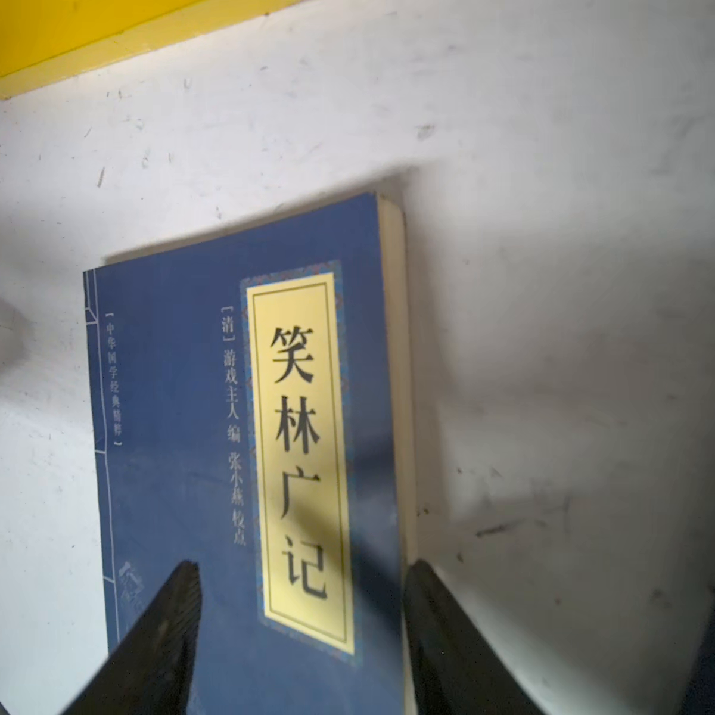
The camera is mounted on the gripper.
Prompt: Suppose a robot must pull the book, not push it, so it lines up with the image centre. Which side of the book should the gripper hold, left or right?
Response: Right

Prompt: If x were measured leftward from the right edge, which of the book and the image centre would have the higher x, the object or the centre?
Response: The object

